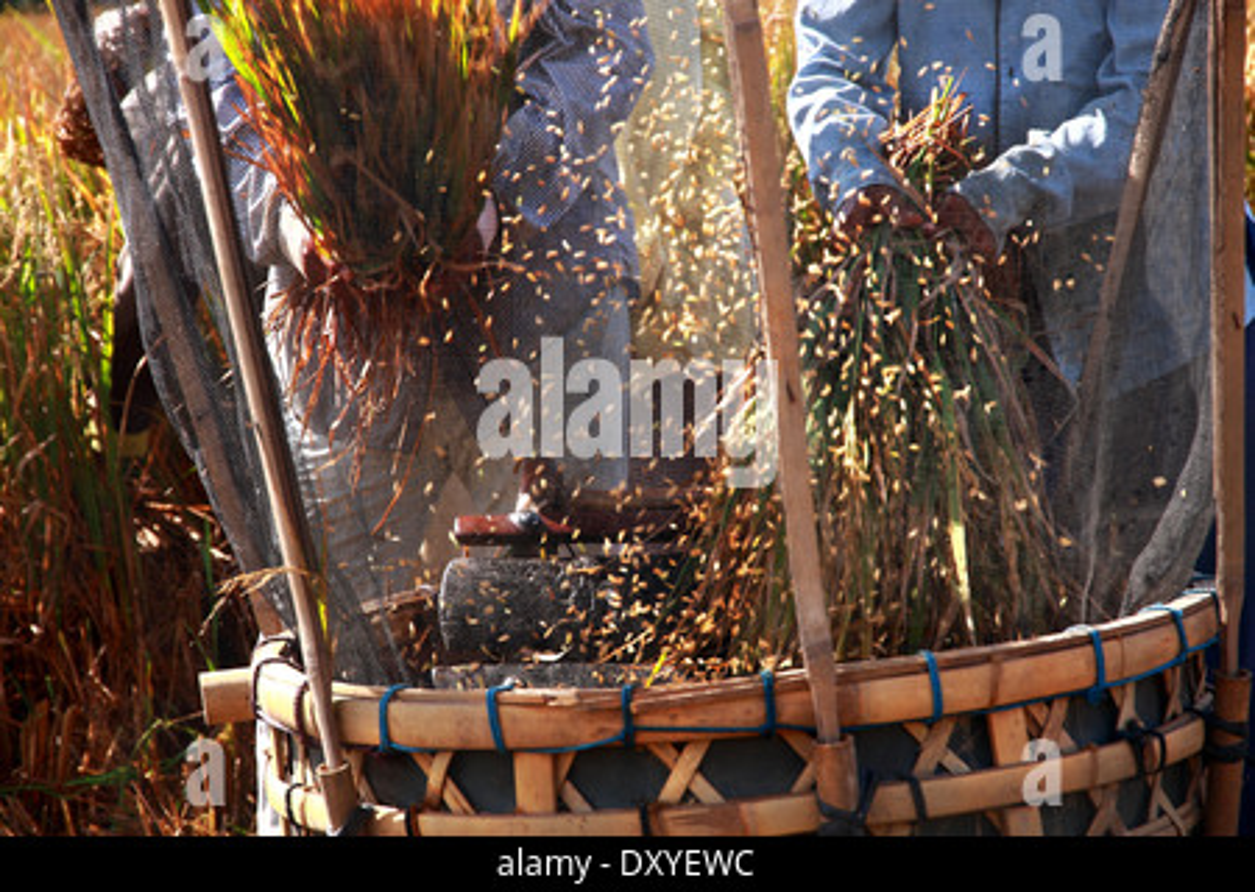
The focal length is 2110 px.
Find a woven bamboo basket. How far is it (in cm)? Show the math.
Position in the image: (771, 742)
Edge pixels: (210, 717), (1206, 726)
Span in the image = √((1206 − 210)² + (726 − 717)²) = 996 px
Real span ≈ 119.7 cm
Depth = focal length × real span ÷ span in the image = 2110 × 119.7 ÷ 996 = 253.6 cm
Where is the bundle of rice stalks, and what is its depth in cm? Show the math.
Position in the image: (896, 452)
Edge pixels: (840, 653), (957, 96)
Span in the image = √((957 − 840)² + (653 − 96)²) = 569 px
Real span ≈ 76.2 cm
Depth = focal length × real span ÷ span in the image = 2110 × 76.2 ÷ 569 = 282.6 cm
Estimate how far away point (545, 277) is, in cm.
279.6
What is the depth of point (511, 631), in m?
2.94
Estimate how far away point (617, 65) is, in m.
2.73
